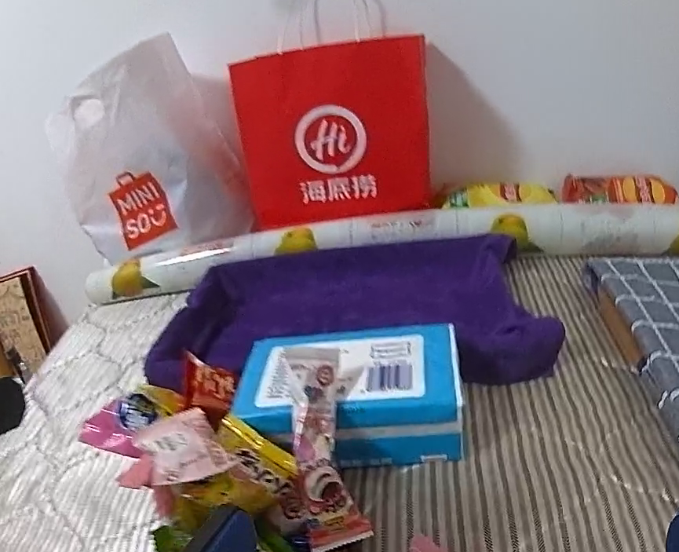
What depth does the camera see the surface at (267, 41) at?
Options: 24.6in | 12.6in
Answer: 24.6in
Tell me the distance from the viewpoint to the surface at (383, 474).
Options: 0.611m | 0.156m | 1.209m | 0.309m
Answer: 0.309m
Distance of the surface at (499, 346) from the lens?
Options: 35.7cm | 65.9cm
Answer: 35.7cm
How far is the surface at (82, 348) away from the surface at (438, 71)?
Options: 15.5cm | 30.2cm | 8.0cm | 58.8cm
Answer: 58.8cm
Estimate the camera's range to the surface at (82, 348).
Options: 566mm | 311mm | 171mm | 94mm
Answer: 566mm
